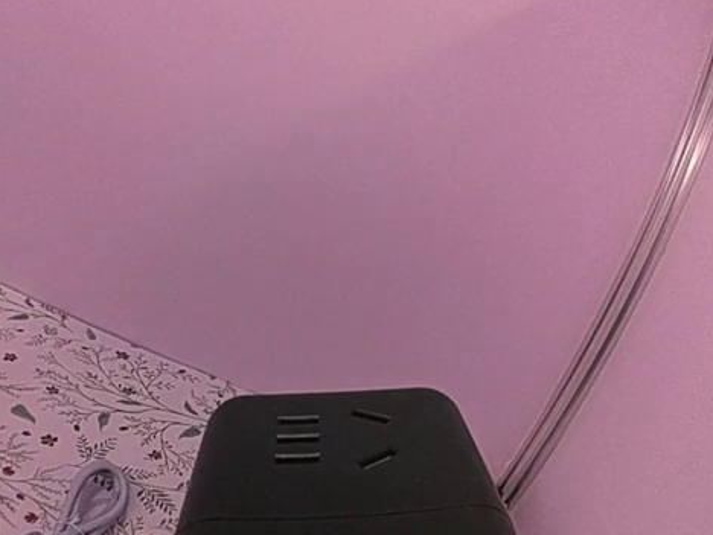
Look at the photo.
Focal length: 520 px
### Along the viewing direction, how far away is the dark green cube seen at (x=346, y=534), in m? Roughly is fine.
About 0.07 m from the camera.

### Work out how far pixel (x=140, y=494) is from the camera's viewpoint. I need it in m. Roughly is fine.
Its depth is about 0.41 m.

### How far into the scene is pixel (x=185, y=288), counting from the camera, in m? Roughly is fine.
Maybe 0.62 m.

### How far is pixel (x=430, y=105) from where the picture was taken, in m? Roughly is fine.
It's about 0.56 m away.

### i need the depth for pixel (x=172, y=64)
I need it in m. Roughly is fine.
I'd estimate 0.55 m.

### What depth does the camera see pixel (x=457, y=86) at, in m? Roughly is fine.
Its depth is about 0.55 m.

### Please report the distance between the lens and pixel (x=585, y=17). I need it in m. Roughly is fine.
The camera is 0.52 m from pixel (x=585, y=17).

